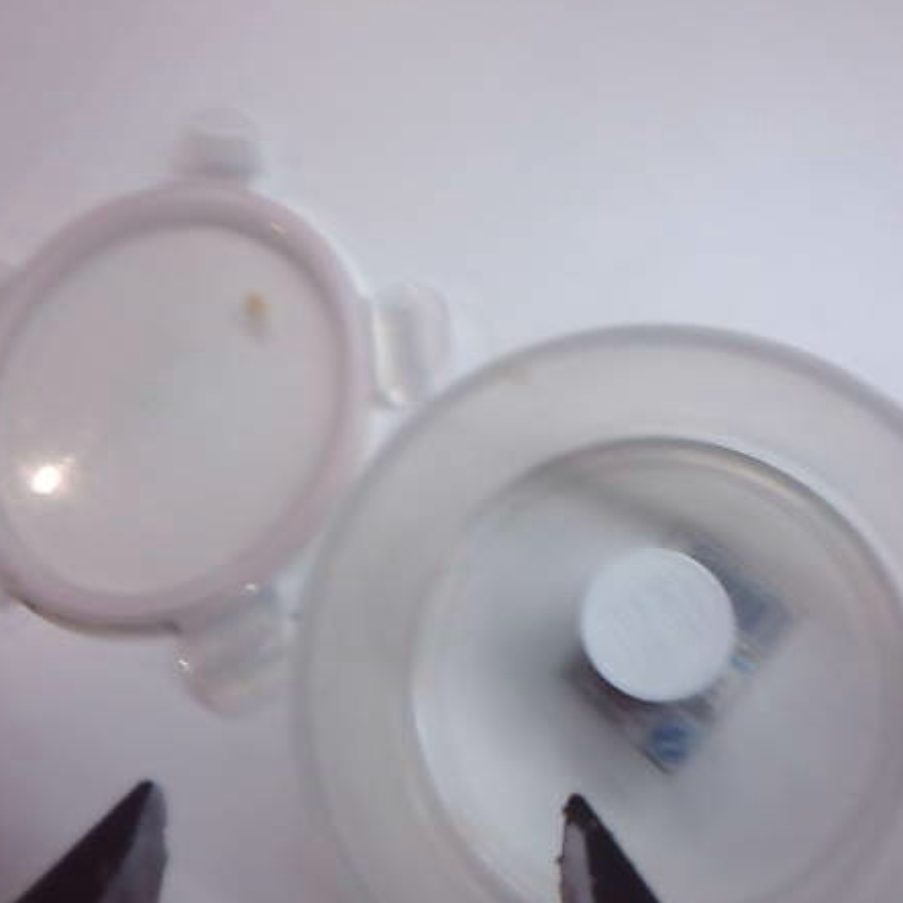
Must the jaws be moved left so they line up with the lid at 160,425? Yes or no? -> Yes.
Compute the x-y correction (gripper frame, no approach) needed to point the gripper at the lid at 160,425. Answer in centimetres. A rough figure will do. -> The sideways and vertical offset from the gripper's axis to the lid at 160,425 is 9 centimetres to the left and 9 centimetres down.
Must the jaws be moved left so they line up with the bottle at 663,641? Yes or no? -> No.
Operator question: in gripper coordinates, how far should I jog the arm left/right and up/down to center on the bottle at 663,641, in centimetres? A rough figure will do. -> Shift 5 centimetres to the right and 6 centimetres down.
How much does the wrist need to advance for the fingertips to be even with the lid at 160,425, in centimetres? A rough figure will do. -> Close to 21 centimetres.
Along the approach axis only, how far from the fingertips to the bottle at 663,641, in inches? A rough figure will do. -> Around 3 inches to go.
